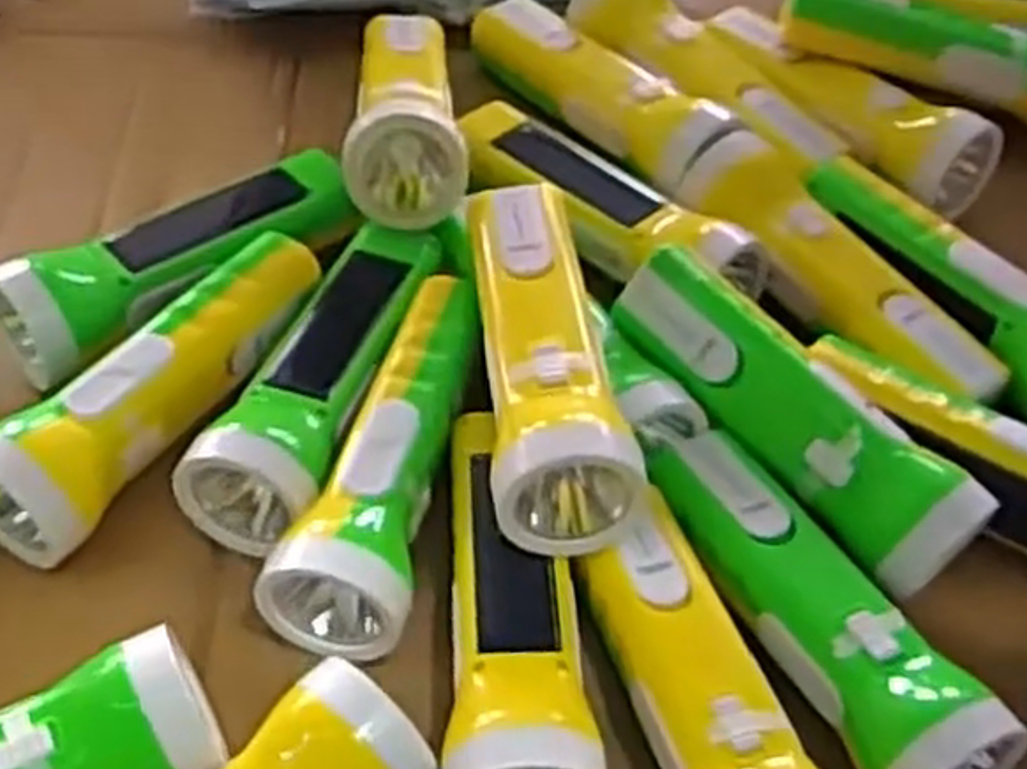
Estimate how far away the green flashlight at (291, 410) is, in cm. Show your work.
Edges: (435, 236), (202, 533)
Physical size ≈ 15.2 cm
Size in pixels = √((435 - 202)² + (533 - 236)²) = 377 px
Focal length ≈ 1260 px
Distance = focal length · physical size / size in pixels = 1260 · 15.2 / 377 = 50.8 cm
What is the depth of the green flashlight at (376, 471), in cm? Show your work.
Edges: (472, 287), (293, 645)
Physical size ≈ 15.4 cm
Size in pixels = √((472 - 293)² + (645 - 287)²) = 400 px
Distance = focal length · physical size / size in pixels = 1260 · 15.4 / 400 = 48.5 cm
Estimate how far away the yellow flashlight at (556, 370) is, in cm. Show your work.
Edges: (542, 184), (575, 556)
Physical size ≈ 14.3 cm
Size in pixels = √((575 - 542)² + (556 - 184)²) = 373 px
Distance = focal length · physical size / size in pixels = 1260 · 14.3 / 373 = 48.3 cm
